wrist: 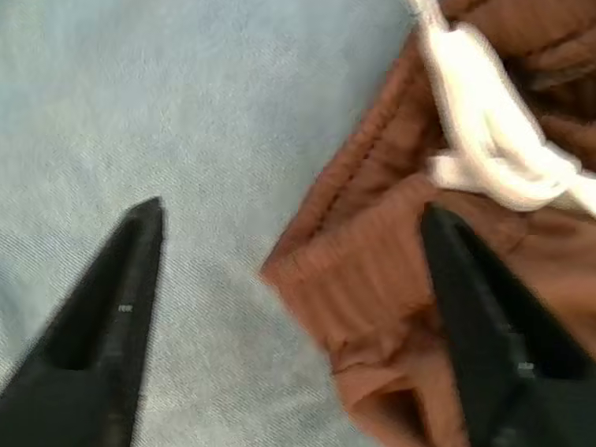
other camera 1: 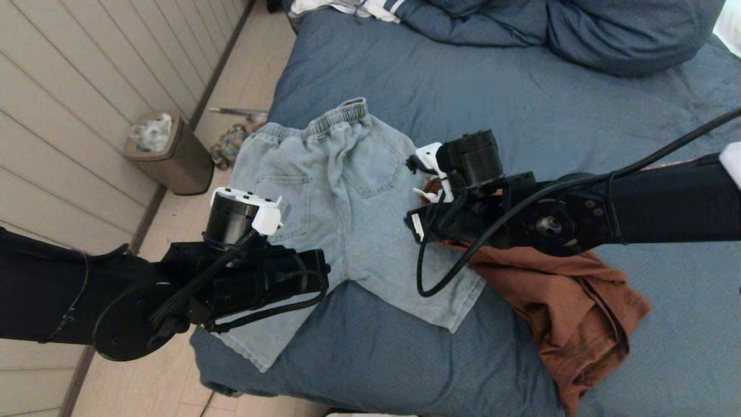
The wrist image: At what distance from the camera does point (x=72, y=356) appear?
7.3 cm

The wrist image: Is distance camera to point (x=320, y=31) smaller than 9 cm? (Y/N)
N

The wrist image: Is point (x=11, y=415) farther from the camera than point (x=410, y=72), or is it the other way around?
point (x=410, y=72)

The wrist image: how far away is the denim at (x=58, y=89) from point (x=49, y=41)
1.4 cm

